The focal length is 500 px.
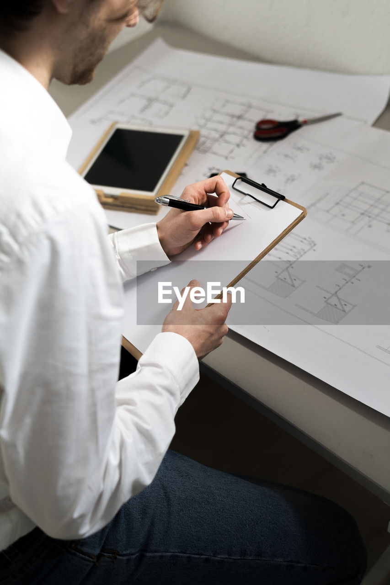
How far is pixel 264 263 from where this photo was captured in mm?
806

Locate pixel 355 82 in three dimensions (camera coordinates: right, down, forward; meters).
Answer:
(0.36, -0.47, 1.12)

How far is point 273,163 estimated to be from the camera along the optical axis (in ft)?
3.24

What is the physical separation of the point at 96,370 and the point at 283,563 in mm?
412

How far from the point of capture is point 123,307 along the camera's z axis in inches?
17.9

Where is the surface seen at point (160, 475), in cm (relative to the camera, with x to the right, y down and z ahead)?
(-5, 26, 70)

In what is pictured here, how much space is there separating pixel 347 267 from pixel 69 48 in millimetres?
497

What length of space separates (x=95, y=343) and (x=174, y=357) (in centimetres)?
18

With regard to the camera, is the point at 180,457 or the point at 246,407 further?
the point at 246,407

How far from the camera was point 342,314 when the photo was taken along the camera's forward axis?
2.34 ft

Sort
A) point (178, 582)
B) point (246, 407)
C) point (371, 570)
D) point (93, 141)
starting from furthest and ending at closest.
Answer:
point (246, 407), point (93, 141), point (371, 570), point (178, 582)

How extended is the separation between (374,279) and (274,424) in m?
0.63

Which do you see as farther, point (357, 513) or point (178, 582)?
point (357, 513)

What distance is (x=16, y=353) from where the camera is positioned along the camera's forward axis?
410 mm

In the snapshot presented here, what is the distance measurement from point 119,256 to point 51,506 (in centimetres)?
37

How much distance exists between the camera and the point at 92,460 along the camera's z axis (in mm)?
470

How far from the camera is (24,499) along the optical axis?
48cm

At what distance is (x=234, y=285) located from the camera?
0.70m

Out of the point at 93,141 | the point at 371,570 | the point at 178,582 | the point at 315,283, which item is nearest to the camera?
the point at 178,582

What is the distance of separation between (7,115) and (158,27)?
1.17 metres

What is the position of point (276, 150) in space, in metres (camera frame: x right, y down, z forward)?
(0.17, -0.29, 1.02)

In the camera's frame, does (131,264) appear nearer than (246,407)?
Yes

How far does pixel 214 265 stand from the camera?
2.35 feet
